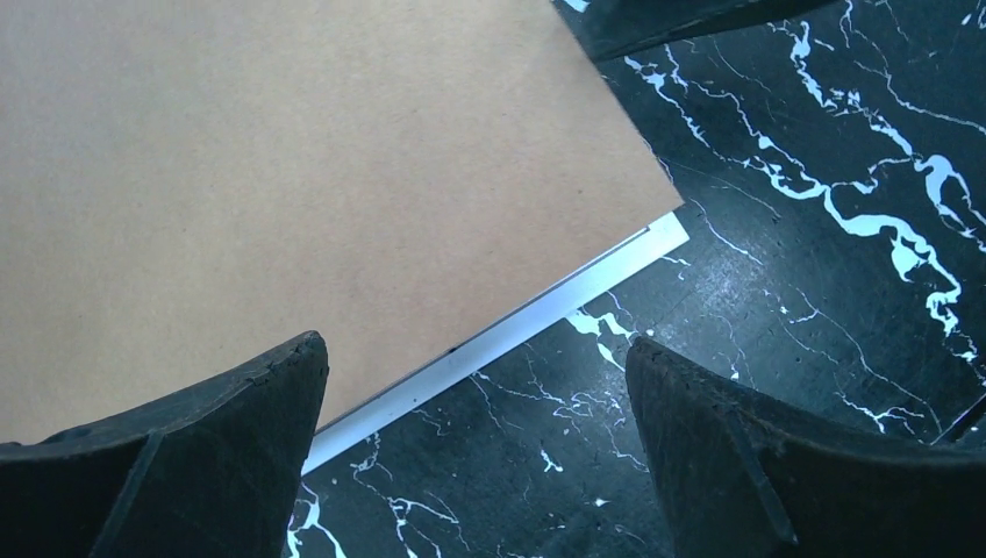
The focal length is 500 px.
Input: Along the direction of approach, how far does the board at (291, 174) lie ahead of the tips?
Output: 3.0 in
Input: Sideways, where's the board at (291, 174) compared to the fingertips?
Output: 2.9 in left
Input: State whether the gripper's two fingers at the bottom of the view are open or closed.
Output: The gripper's fingers are open.
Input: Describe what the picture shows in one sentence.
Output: A flat brown board with a silver strip along one edge lies on a black marble-patterned surface with white veins, with dark gripper fingers at the bottom of the view.
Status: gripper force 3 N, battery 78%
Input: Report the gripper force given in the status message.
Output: 3 N
